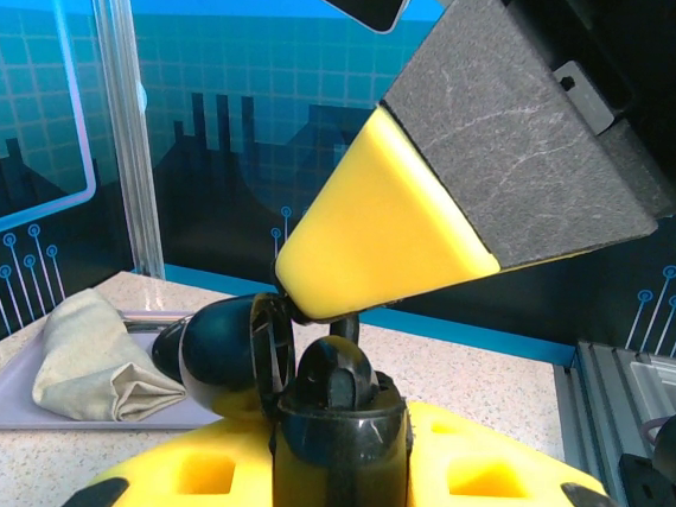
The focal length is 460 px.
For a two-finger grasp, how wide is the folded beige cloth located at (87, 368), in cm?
13.0 centimetres.
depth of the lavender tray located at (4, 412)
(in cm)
48.9 centimetres.
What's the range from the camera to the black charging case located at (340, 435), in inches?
2.4 inches.
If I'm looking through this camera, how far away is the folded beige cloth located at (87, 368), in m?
0.528 metres.
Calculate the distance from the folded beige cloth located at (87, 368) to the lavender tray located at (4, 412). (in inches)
3.5 inches.
